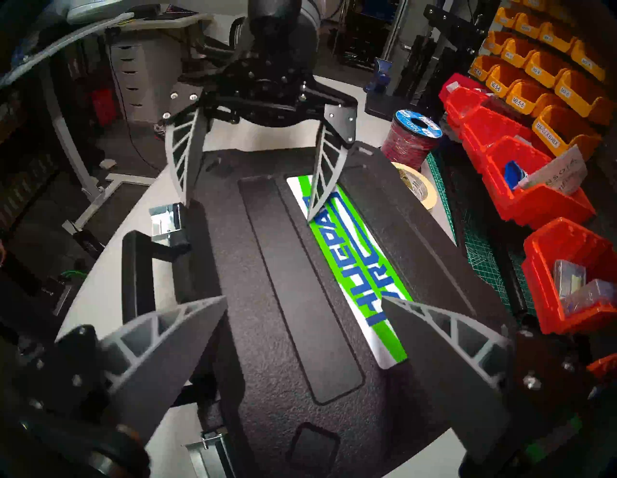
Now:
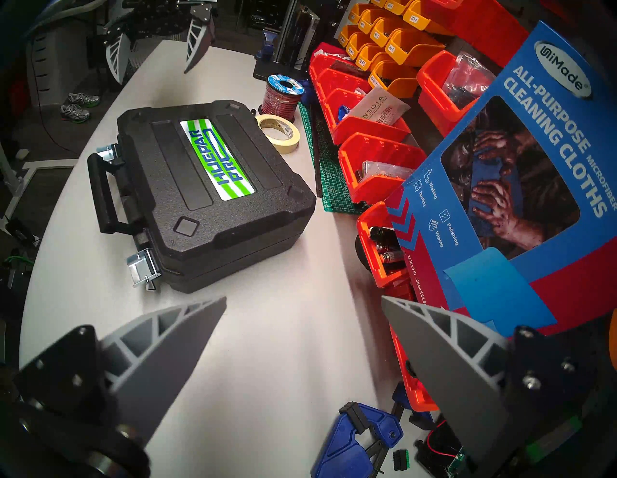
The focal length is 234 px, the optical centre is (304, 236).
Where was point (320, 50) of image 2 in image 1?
[455, 83]
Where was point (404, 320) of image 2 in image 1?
on the gripper
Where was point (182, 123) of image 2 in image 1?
[291, 182]
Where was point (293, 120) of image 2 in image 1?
[421, 169]
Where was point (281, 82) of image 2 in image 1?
[412, 120]
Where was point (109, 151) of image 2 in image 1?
[169, 215]
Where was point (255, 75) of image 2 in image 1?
[367, 110]
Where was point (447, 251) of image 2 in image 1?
out of view
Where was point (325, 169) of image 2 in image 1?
[472, 247]
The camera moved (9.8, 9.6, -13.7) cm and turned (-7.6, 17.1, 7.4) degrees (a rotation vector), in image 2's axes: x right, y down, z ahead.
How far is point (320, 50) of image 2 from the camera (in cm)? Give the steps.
Match in image 1: (455, 83)
Lens distortion: too large to triangulate
Depth ≈ 59.8 cm
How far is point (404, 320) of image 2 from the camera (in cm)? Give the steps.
Match in image 1: it moves with the camera, so can't triangulate
Depth ≈ 9.0 cm
